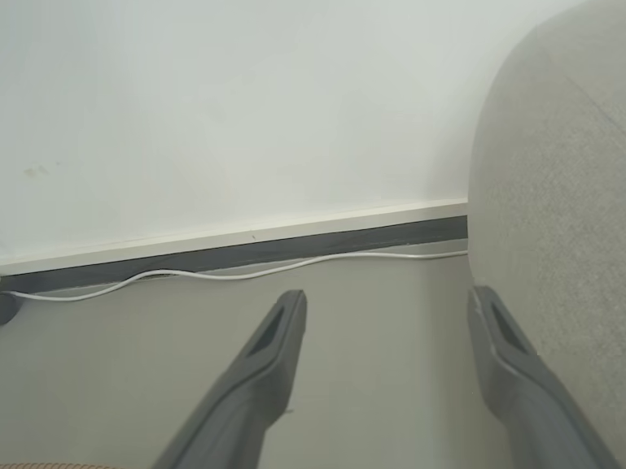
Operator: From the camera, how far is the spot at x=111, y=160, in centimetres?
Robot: 59.6
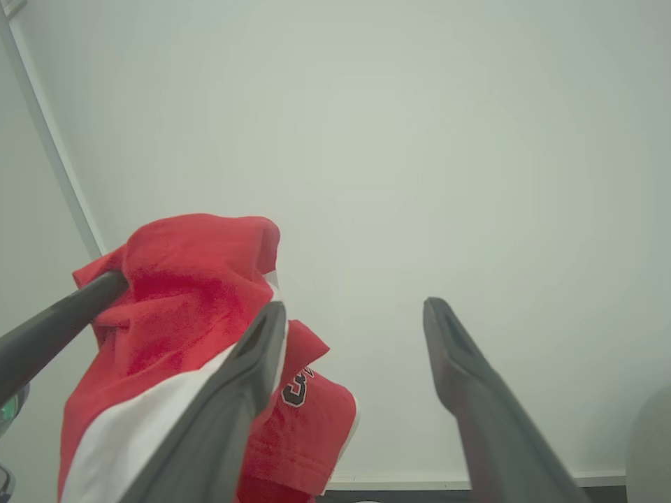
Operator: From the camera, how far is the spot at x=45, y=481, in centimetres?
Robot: 61.2
